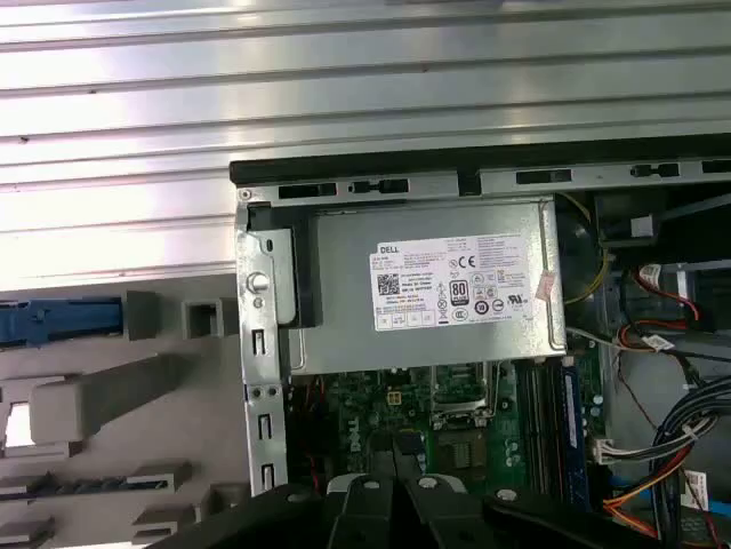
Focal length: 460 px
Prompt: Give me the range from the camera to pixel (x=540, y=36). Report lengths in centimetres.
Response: Roughly 39 centimetres.

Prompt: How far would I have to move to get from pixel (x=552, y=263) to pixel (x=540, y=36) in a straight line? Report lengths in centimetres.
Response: About 27 centimetres.

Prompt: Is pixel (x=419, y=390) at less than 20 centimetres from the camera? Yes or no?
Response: No.

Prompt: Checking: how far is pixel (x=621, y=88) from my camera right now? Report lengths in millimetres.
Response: Around 392 millimetres.

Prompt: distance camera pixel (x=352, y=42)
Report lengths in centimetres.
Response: 39 centimetres, roughly.

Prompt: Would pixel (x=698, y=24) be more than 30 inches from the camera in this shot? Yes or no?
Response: No.

